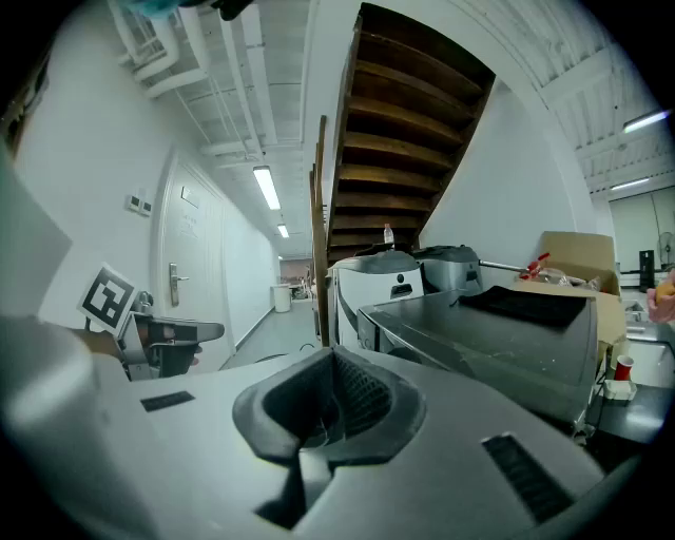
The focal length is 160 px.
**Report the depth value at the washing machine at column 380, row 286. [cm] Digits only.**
85.0

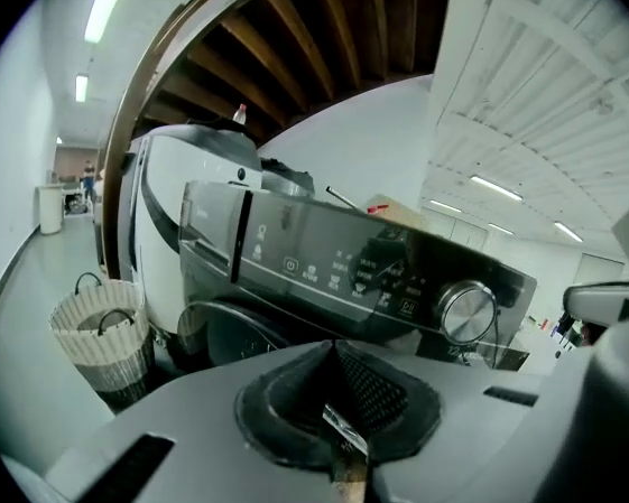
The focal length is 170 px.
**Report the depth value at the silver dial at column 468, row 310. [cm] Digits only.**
11.8

